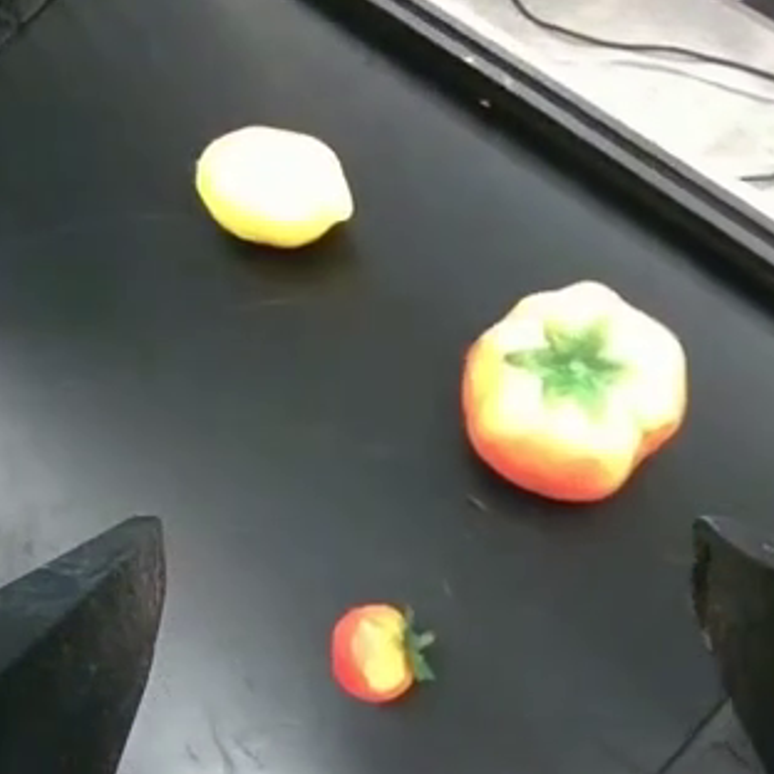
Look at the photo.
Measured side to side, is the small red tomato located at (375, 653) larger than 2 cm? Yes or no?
yes
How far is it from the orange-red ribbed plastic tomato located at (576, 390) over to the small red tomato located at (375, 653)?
11.5 cm
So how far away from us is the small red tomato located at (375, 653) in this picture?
28.3 cm
